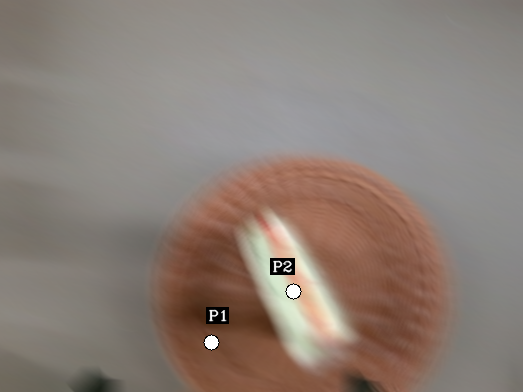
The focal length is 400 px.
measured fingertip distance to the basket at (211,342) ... 29.4 cm
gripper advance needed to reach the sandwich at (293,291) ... 19.3 cm
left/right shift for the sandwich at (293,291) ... right by 4.0 cm
